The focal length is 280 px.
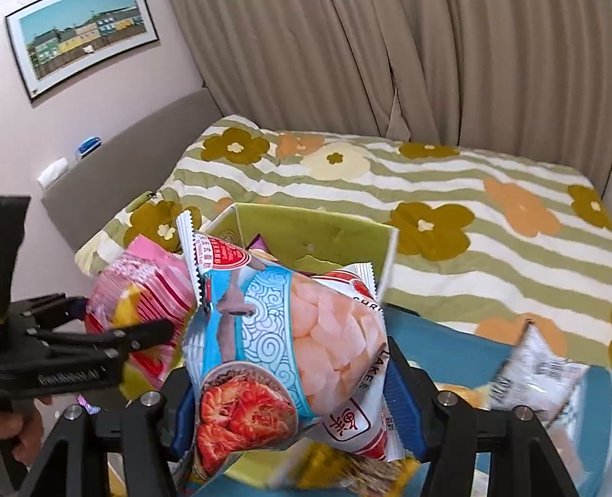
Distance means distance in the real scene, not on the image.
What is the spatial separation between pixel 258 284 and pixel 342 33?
1.21 m

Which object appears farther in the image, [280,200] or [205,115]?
[205,115]

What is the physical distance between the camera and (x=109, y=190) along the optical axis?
943mm

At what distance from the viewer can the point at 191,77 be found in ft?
4.03

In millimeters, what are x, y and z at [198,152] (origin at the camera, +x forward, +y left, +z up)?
(1115, 459, 423)

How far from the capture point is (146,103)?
105.3 centimetres

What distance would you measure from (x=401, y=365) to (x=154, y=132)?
1.37 m

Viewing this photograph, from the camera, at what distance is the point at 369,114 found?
1.17m

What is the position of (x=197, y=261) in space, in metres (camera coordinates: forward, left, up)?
(0.098, 0.040, -0.004)

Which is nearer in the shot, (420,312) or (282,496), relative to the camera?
(282,496)

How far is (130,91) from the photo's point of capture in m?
0.96

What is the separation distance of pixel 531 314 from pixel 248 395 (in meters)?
0.64

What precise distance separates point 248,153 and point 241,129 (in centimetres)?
20.9

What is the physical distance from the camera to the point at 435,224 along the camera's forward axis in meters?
0.70

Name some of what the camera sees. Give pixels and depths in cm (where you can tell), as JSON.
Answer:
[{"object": "pink bag", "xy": [148, 287]}, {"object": "shrimp chip bag", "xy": [286, 352], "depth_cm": 8.1}, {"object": "blue bin", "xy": [609, 453]}, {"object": "green-striped flowered quilt", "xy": [457, 195], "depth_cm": 75.1}]

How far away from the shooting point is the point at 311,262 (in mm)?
408

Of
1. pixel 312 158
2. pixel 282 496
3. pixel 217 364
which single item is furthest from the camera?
pixel 312 158

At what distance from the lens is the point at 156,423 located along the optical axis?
0.06m
